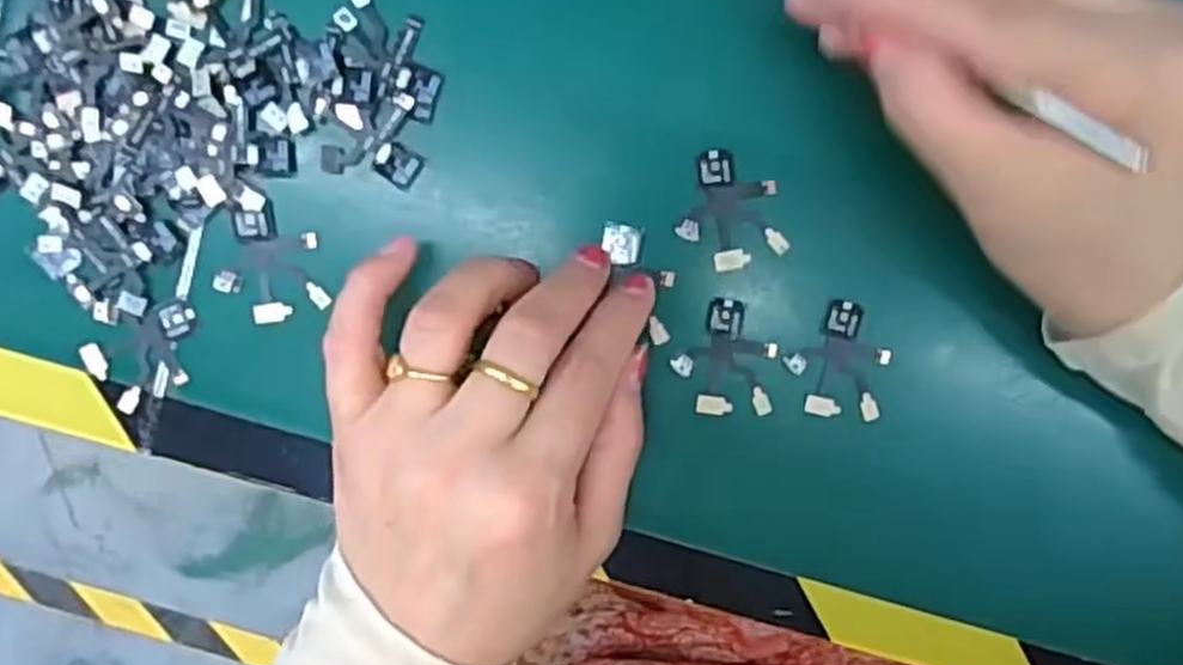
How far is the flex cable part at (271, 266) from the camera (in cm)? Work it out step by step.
Endpoints: (213, 289), (330, 289)
Physical size ≈ 3.5 cm
Apparent size = 330 − 213 = 117 px
Focal length ≈ 890 px
Distance from the camera = focal length × physical size ÷ apparent size = 890 × 3.5 ÷ 117 = 26.6 cm
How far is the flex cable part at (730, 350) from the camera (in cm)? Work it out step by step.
Endpoints: (722, 297), (722, 417)
Physical size ≈ 3.7 cm
Apparent size = 417 − 297 = 120 px
Distance from the camera = focal length × physical size ÷ apparent size = 890 × 3.7 ÷ 120 = 27.4 cm
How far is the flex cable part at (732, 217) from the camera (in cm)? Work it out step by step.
Endpoints: (726, 149), (726, 274)
Physical size ≈ 3.8 cm
Apparent size = 274 − 149 = 125 px
Distance from the camera = focal length × physical size ÷ apparent size = 890 × 3.8 ÷ 125 = 27.1 cm
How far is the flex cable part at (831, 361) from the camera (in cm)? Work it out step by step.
Endpoints: (836, 299), (836, 417)
Physical size ≈ 3.7 cm
Apparent size = 417 − 299 = 118 px
Distance from the camera = focal length × physical size ÷ apparent size = 890 × 3.7 ÷ 118 = 27.9 cm
